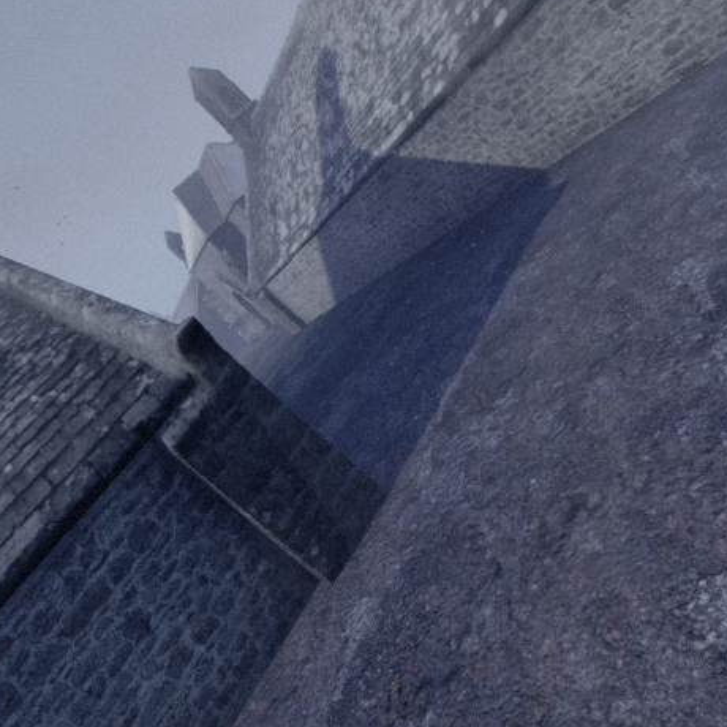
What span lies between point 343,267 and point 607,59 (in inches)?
447

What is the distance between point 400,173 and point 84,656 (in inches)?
492

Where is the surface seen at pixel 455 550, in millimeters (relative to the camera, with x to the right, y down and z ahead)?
(817, 1685, 4964)

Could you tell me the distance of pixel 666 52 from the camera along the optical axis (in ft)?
28.2

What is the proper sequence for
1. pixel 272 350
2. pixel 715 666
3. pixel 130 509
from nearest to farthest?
pixel 715 666 → pixel 130 509 → pixel 272 350

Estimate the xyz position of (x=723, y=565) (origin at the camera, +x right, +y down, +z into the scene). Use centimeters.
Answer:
(199, 110, 318)

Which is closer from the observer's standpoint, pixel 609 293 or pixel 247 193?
pixel 609 293

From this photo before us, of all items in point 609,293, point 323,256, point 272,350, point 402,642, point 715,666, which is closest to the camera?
point 715,666

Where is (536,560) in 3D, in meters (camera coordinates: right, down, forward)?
(1.29, 1.47, 4.19)

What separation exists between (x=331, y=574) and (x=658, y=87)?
382 inches

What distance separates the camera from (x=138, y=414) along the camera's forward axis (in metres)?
5.69

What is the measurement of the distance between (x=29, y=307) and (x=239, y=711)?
20.6 ft

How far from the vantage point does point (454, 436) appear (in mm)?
6386

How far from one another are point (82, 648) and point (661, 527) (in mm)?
5365

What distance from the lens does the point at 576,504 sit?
4.26 meters

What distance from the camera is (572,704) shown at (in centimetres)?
329

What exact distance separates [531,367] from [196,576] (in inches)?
177

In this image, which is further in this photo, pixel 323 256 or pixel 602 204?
pixel 323 256

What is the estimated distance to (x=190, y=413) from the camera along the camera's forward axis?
573cm

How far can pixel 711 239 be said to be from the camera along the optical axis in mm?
5223

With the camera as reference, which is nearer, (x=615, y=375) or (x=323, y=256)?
(x=615, y=375)

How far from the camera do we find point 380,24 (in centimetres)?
1311

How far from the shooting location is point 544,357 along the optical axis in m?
6.06
